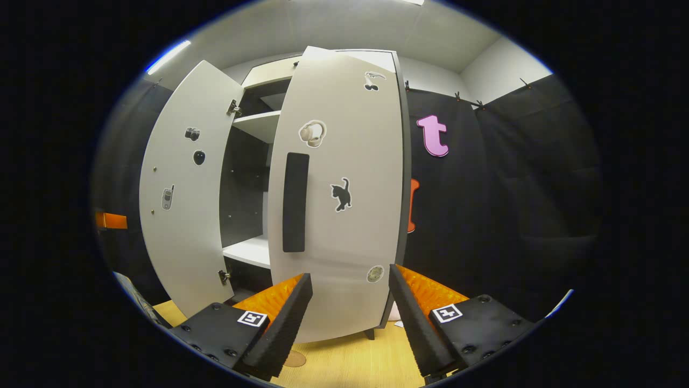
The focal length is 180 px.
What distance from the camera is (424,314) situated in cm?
7.0

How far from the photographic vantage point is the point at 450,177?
850 mm

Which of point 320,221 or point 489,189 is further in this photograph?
point 489,189

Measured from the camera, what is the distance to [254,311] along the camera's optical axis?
0.246 ft

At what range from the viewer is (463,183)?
840mm

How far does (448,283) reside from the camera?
81.6cm

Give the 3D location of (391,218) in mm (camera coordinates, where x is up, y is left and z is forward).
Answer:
(-45, -90, 326)

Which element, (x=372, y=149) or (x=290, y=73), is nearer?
(x=372, y=149)

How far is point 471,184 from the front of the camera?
2.737ft

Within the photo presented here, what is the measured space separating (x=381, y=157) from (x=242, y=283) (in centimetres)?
69.3

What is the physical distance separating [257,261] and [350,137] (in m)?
0.421

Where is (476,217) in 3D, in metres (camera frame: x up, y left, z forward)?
(-0.132, -0.794, 0.820)

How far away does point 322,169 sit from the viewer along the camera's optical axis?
294 mm

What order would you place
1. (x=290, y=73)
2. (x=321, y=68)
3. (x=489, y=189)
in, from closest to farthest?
(x=321, y=68)
(x=290, y=73)
(x=489, y=189)

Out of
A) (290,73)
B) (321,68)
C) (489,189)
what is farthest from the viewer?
(489,189)

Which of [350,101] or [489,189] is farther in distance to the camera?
[489,189]

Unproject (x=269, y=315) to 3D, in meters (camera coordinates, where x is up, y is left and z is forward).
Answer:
(-0.081, 0.046, 0.074)

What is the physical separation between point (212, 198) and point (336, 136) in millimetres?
408

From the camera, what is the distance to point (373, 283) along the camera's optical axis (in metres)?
0.321

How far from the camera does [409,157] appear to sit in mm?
332

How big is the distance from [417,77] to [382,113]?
1499 mm

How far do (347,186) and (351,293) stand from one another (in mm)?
248

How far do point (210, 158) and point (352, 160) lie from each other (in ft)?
1.338
